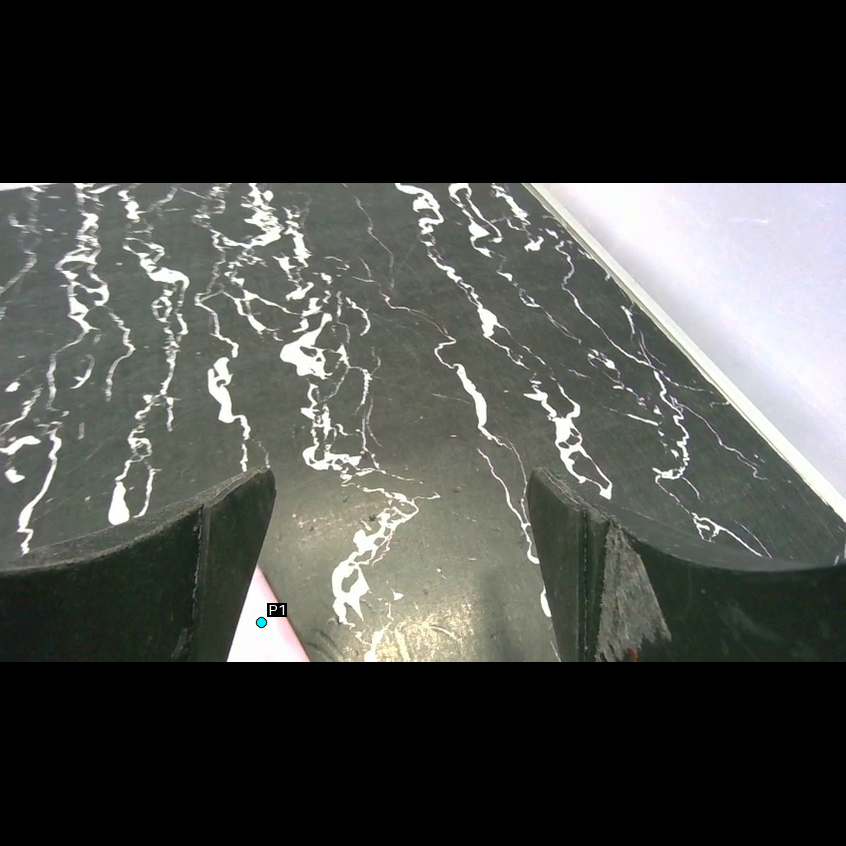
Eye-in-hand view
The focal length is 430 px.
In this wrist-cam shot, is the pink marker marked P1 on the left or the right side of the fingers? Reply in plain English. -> Left for the pink marker marked P1.
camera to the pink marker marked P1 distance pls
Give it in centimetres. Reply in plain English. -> I'd estimate 17.6 cm.
